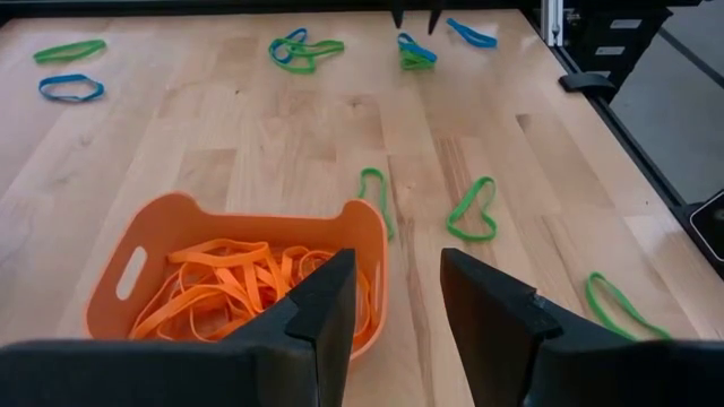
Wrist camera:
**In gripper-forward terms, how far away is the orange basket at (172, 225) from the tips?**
0.125 meters

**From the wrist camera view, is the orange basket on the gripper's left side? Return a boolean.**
True

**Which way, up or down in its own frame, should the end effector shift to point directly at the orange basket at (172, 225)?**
Down

